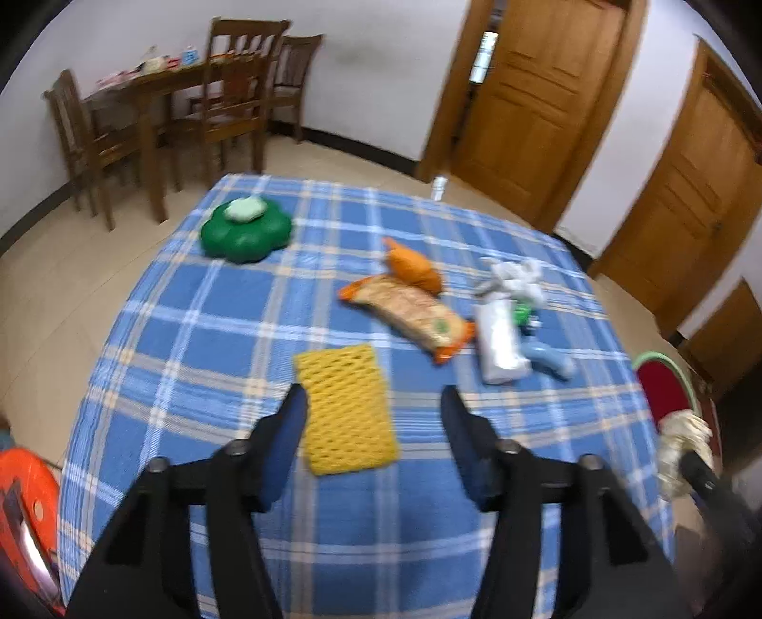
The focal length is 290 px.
Measure the straight-line distance from the orange snack bag near (410,314) to the white packet near (498,343).

0.073 m

How long is the orange packet near (415,264) from one end to the other?

0.056 m

Width across the orange packet near (415,264), please.

0.029 m

